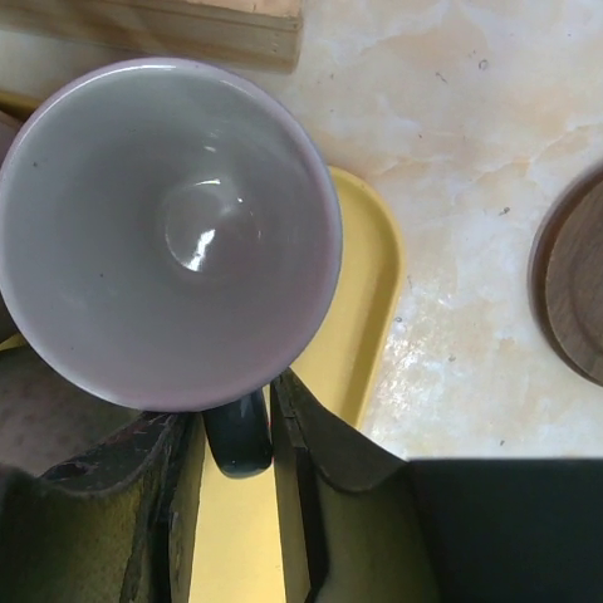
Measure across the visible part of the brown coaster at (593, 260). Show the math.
Physical size ≈ 7.2 cm
Opposite edges: (592, 179), (592, 380)
Apparent size = 380 − 179 = 201 px
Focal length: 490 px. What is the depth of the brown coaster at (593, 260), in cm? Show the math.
Distance = focal length × physical size / apparent size = 490 × 7.2 / 201 = 17.6 cm
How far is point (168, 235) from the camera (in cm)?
13.9
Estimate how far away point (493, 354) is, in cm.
18.7
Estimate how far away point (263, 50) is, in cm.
15.0
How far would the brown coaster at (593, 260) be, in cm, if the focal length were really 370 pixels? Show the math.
Distance = focal length × physical size / apparent size = 370 × 7.2 / 201 = 13.3 cm
